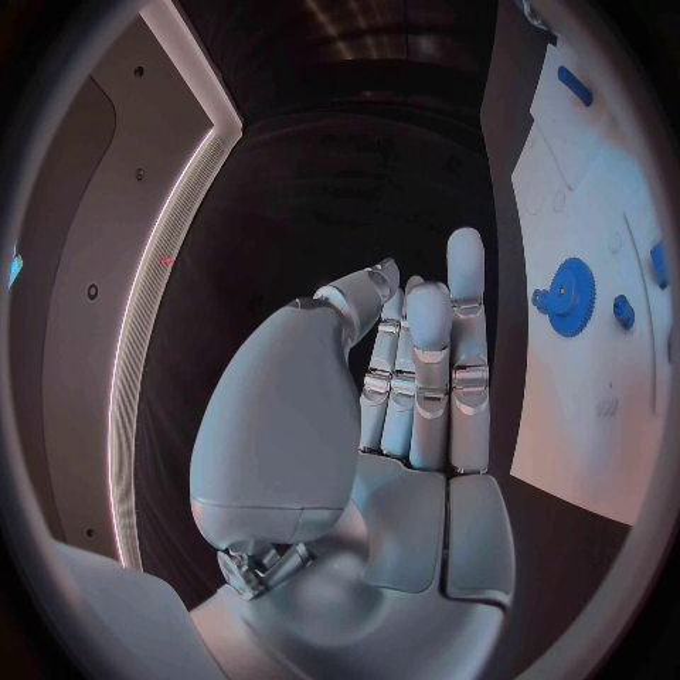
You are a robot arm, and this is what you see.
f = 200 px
The spot at pixel (395, 207) lies at roughly 67.8 cm from the camera.
Looking through the camera, the spot at pixel (325, 142) is about 82.4 cm away.
The spot at pixel (325, 142) and the spot at pixel (292, 176) are 24.3 cm apart.
Straight-line distance, the spot at pixel (228, 163) to the spot at pixel (279, 194): 68.3 cm.
The Euclidean distance from the spot at pixel (180, 394) to the spot at pixel (395, 207) measures 121.5 cm.
From the lens, the spot at pixel (342, 163) is about 77.1 cm away.
